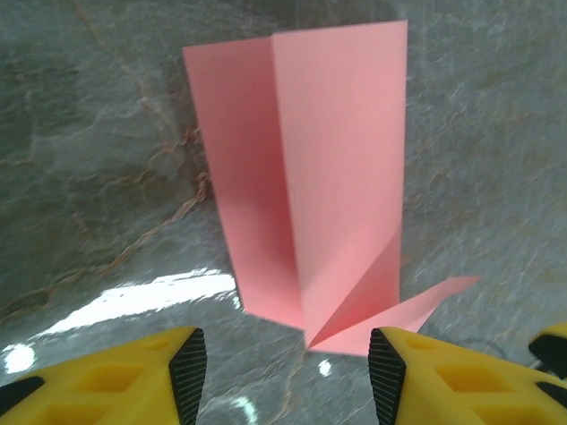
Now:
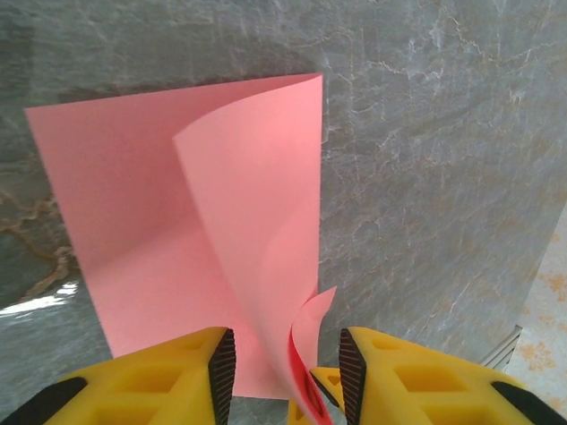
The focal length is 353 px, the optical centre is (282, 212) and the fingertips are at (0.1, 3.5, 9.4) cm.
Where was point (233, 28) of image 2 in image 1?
out of view
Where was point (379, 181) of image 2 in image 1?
[449, 133]
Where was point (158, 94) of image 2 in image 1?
[273, 38]
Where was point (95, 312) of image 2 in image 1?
[224, 237]
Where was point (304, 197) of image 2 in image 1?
[387, 143]
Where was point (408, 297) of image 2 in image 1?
[478, 259]
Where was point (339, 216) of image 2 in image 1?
[416, 165]
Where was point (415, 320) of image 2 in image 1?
[485, 286]
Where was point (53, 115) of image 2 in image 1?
[200, 54]
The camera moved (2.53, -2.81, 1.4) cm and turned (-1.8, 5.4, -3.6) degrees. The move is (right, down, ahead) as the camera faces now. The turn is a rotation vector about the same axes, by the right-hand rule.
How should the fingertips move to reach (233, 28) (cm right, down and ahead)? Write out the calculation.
Match in image 1: out of view, so can't triangulate
Estimated depth ≈ 10.8 cm
Right of the camera = (x − centre x) × depth ÷ focal length = (233 − 282) × 10.8 ÷ 353 = -1.5 cm
Down from the camera = (y − centre y) × depth ÷ focal length = (28 − 212) × 10.8 ÷ 353 = -5.6 cm
Offset = (right, down, depth) − fingertips = (-1.5, -5.6, 10.8) − (0.1, 3.5, 9.4) = (-1.6, -9.1, 1.4) cm
Is that point where the fingertips would close? no
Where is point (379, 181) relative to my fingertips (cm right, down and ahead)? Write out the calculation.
Match in image 1: (449, 133)
Lens distortion: small
Without the rotation = (449, 133) rotated by (1.8, -5.4, 3.6) degrees = (416, 134)
Disparity in y = 134 − 181 = -47 px
Pixels from centre = 134 − 212 = -78 px
Depth = (focal length × move down − pixels from centre × move ahead) ÷ disparity = (353 × (-2.81) − (-78) × 1.4) ÷ (-47) = (-991.93 − (-109.2)) ÷ (-47) = -882.73 ÷ (-47) = 18.8 cm
Right of the camera = (x − centre x) × depth ÷ focal length = (379 − 282) × 18.8 ÷ 353 = 5.2 cm
Down from the camera = (y − centre y) × depth ÷ focal length = (181 − 212) × 18.8 ÷ 353 = -1.7 cm
Offset = (right, down, depth) − fingertips = (5.2, -1.7, 18.8) − (0.1, 3.5, 9.4) = (5.1, -5.2, 9.4) cm
Is that point where the fingertips would close? no
